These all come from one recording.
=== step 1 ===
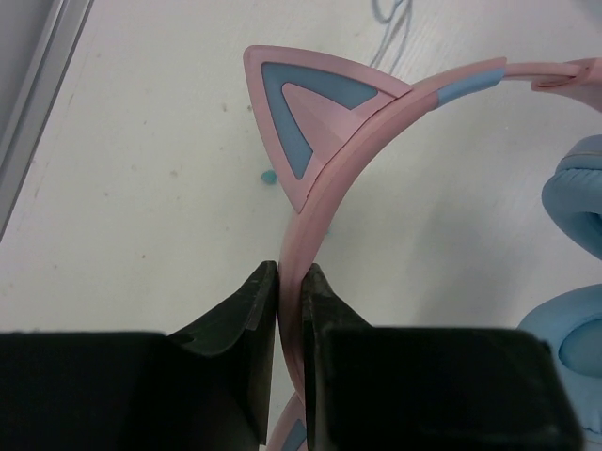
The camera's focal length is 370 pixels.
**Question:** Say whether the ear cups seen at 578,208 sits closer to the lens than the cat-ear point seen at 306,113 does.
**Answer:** no

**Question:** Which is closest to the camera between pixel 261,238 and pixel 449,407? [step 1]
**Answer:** pixel 449,407

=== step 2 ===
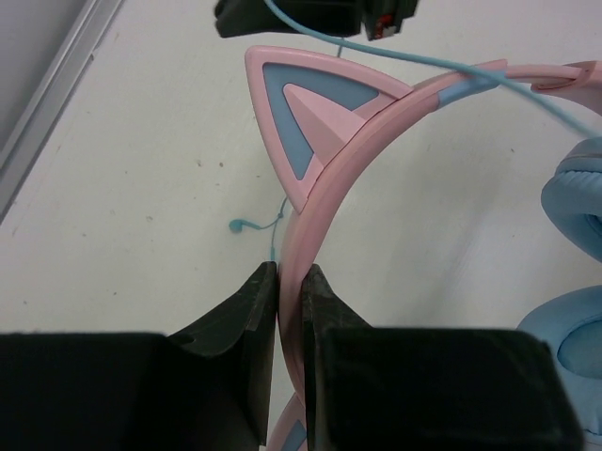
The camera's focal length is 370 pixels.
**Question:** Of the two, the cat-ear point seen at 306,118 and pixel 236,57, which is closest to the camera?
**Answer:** the cat-ear point seen at 306,118

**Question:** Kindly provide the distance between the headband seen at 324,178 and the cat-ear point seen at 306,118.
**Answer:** 2 centimeters

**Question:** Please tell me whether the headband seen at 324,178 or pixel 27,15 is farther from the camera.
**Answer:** pixel 27,15

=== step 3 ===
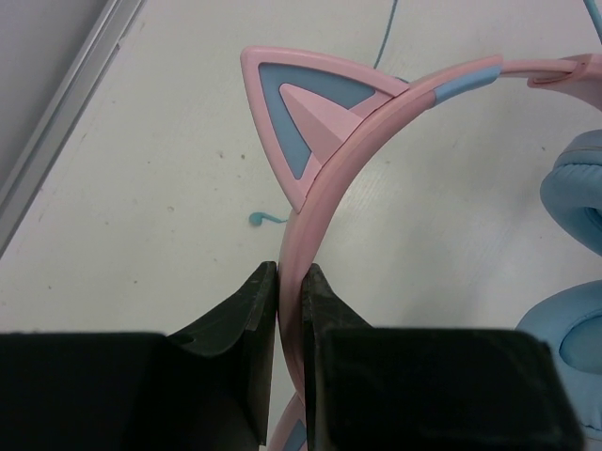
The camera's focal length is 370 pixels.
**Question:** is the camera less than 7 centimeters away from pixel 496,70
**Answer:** no

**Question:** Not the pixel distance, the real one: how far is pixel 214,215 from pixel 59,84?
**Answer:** 28 centimeters

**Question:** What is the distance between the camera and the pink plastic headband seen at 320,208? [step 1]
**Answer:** 12 centimeters

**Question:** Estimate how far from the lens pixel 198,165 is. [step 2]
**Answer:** 45 centimeters

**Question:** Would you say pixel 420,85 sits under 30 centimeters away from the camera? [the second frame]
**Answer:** yes

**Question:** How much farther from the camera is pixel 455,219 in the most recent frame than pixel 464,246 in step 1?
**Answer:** 6 centimeters

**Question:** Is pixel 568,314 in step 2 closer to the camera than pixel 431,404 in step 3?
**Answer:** no

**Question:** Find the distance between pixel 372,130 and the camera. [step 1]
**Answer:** 12 centimeters

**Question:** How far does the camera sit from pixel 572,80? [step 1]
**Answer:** 13 centimeters

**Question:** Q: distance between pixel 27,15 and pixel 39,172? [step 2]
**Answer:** 19 centimeters

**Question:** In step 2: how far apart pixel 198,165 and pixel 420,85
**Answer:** 37 centimeters

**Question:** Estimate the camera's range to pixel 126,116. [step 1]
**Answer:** 40 centimeters

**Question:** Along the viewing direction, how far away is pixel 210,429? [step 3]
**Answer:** 6 centimeters

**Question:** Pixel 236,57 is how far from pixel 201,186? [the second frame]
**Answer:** 17 centimeters

